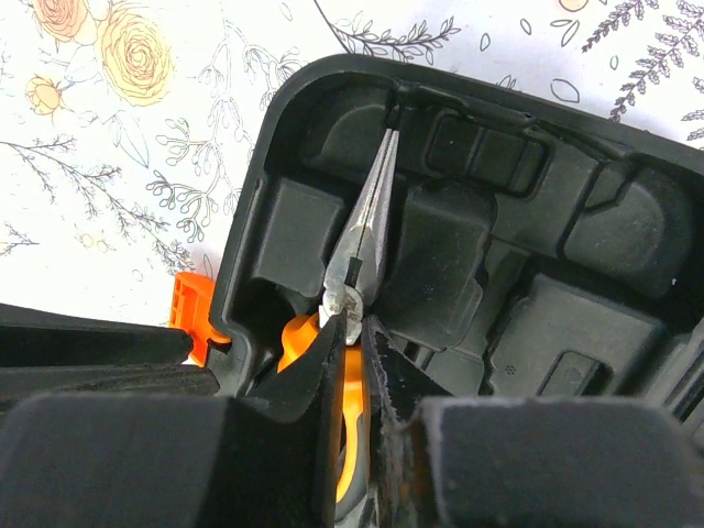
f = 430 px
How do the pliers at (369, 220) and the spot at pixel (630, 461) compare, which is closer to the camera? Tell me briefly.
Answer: the spot at pixel (630, 461)
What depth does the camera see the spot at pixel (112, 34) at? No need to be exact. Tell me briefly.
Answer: It's 7 inches away.
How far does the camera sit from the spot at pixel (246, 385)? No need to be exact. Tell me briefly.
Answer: The camera is 7 inches from the spot at pixel (246, 385).
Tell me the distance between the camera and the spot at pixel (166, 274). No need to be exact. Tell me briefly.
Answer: Somewhere near 8 inches.
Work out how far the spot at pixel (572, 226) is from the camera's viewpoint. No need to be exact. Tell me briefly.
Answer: I'd say 6 inches.
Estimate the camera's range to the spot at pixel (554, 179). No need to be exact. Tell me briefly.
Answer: Roughly 5 inches from the viewpoint.
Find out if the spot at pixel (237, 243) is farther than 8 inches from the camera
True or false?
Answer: false
